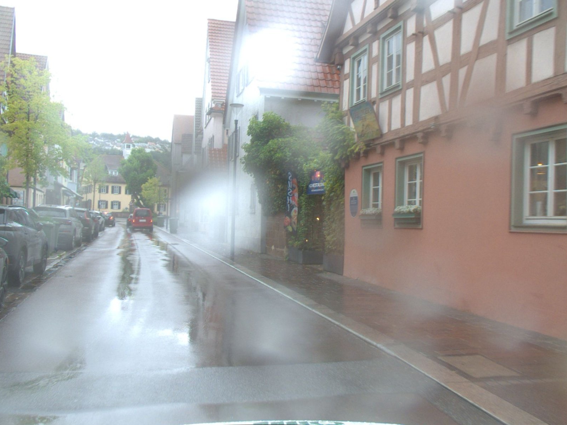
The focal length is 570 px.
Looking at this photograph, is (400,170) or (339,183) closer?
(400,170)

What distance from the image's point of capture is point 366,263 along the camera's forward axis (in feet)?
42.0

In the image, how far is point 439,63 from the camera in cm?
986

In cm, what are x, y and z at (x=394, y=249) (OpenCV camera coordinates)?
(222, 72, 1154)

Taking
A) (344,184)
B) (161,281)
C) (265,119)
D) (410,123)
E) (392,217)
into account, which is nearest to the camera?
(410,123)

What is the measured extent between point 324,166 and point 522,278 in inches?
328

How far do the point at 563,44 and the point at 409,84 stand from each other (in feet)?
12.7

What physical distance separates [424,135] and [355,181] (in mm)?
3304

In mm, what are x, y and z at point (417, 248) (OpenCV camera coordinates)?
(2459, 631, 10596)

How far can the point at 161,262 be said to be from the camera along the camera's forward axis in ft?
56.7

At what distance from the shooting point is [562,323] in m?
7.24

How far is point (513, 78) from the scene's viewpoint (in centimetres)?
799

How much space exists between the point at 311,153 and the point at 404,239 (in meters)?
7.38

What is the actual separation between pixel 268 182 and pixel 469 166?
1039 cm

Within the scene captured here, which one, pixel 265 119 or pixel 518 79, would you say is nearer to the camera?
pixel 518 79

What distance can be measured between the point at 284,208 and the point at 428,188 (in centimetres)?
844

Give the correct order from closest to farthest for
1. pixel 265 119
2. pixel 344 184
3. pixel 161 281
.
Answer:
pixel 161 281, pixel 344 184, pixel 265 119

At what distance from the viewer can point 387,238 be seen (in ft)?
38.8

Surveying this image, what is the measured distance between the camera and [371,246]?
12.6 meters

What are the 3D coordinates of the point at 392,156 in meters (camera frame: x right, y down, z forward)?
(2.21, -1.08, 11.67)

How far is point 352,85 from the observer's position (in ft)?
43.8

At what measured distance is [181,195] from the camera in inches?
2697

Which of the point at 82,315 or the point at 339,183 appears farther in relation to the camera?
the point at 339,183
